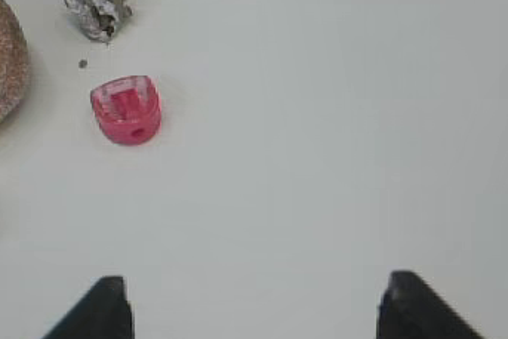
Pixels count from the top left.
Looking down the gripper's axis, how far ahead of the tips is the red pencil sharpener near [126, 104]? roughly 0.282 m
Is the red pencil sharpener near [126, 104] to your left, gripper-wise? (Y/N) Y
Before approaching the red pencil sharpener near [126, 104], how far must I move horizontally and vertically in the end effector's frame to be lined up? 0.065 m left and 0.076 m down
